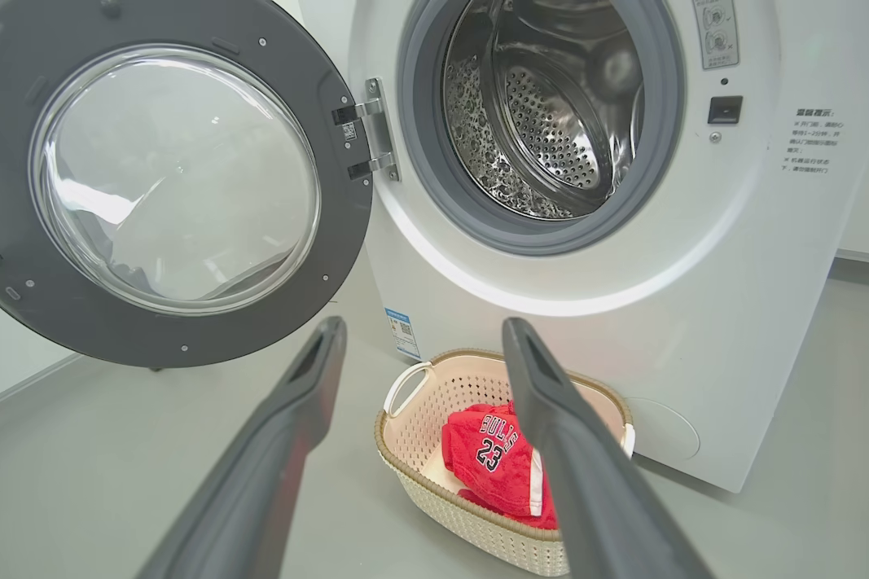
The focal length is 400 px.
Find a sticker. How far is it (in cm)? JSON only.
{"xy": [819, 133], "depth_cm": 24.8}
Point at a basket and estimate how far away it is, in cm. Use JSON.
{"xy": [464, 381], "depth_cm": 59.9}
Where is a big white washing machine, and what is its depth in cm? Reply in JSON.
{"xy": [599, 151], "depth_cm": 65.7}
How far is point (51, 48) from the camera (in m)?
0.33
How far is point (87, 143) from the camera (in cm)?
35.7
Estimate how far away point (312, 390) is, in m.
0.08
